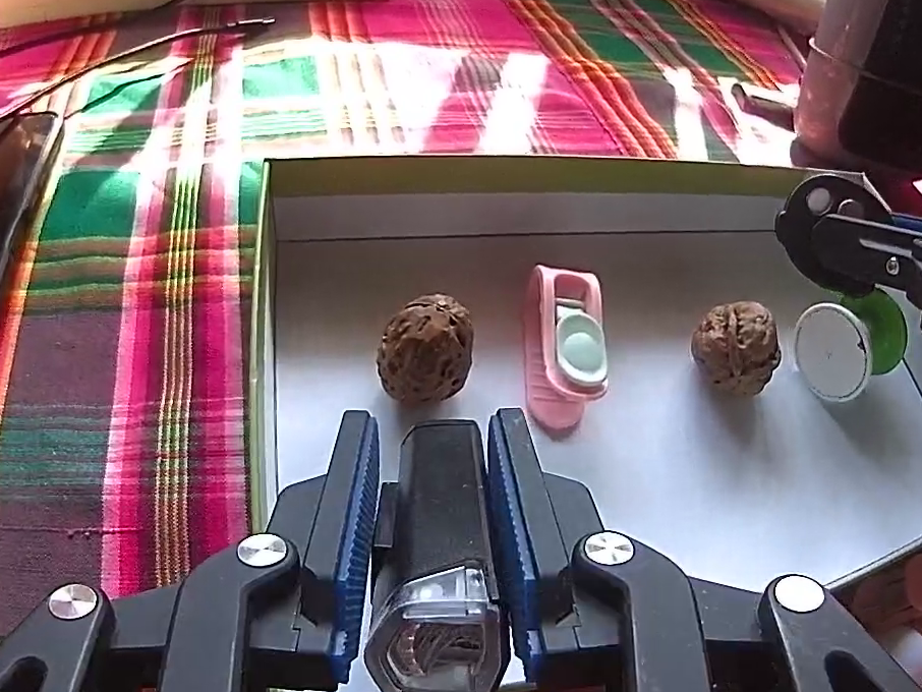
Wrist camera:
- Copying the photo's arrangement of the brown walnut and the mint disc onto a shelf, which side would the mint disc occupy, left or right?
- right
- Which half of the photo would you search to find the green-and-white spool, right or left?
- right
- If the gripper were lined up over the green-and-white spool but meant to reach the brown walnut, which way should it shift in the image, left or right?
- left
- To slide the white tray at (687, 199) toward the centre of the photo, which side of it should I push, left or right?
- right
